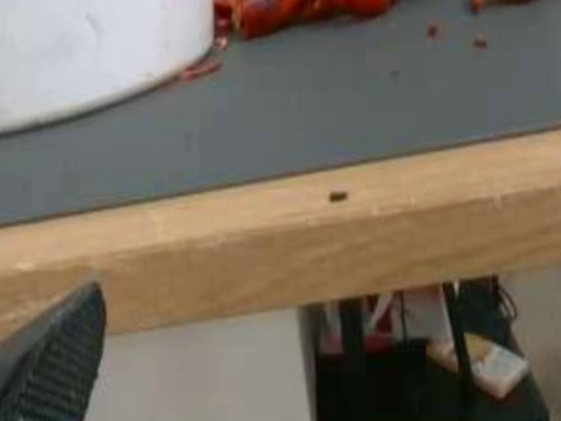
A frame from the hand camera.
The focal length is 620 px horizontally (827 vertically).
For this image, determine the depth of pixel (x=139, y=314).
It's roughly 0.193 m from the lens.
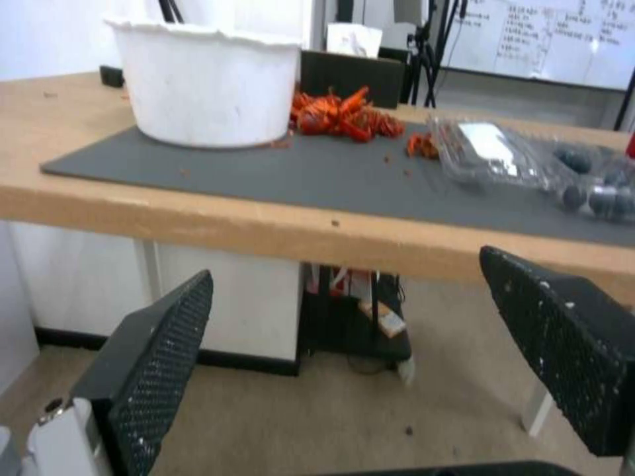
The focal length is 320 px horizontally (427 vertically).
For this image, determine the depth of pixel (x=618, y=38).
It's roughly 2.421 m from the lens.
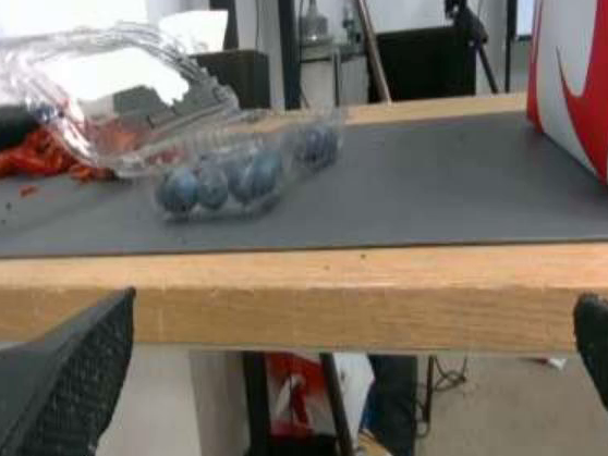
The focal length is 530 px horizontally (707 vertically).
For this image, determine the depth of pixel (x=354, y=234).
It's roughly 0.269 m from the lens.
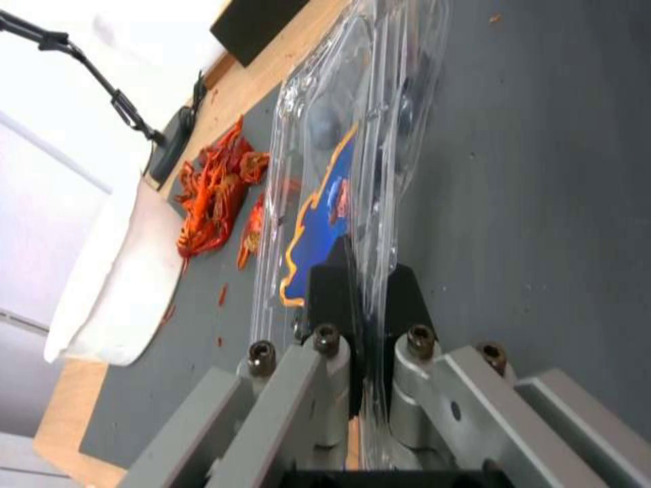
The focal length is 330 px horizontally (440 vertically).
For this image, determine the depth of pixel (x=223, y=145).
It's roughly 0.470 m from the lens.
